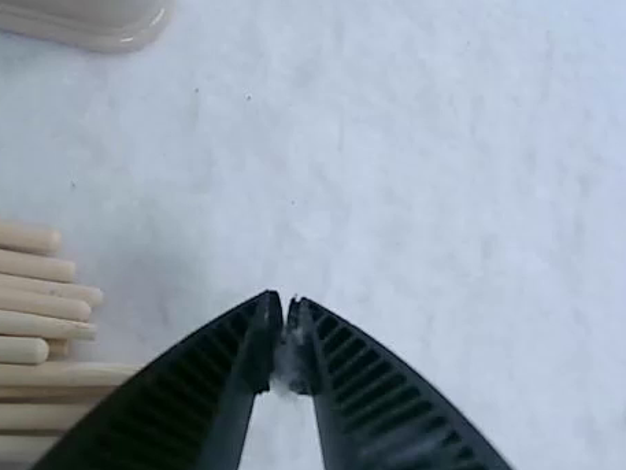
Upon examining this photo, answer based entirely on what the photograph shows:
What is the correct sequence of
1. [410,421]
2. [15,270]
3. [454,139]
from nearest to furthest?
[410,421], [15,270], [454,139]

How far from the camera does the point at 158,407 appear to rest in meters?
0.10

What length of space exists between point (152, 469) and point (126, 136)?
12.2cm

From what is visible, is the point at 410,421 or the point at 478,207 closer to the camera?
the point at 410,421

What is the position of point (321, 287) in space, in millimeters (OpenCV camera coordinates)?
(2, 16, 189)

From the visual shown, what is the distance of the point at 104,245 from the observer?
0.568 feet

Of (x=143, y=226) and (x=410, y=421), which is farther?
(x=143, y=226)

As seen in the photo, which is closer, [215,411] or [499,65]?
[215,411]

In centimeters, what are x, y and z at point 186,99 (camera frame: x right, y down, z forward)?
(-3.9, -4.2, 19.3)

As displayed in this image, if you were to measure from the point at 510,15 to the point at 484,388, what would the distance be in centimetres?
14.4

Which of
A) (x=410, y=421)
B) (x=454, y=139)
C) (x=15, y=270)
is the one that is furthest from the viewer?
(x=454, y=139)

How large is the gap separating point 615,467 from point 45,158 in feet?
0.65

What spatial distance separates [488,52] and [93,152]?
148 millimetres

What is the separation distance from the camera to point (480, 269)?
206 mm

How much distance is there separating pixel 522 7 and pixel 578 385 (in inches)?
5.73

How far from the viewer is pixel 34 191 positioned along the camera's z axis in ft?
0.57

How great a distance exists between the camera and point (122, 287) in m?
0.17

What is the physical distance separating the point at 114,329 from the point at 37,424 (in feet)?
0.10

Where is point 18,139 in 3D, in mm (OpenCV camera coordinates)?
(-84, -27, 177)

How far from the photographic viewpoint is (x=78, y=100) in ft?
0.60

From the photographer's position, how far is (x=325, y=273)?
0.19 meters

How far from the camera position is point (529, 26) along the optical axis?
24.6 centimetres

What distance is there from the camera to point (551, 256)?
0.22 metres
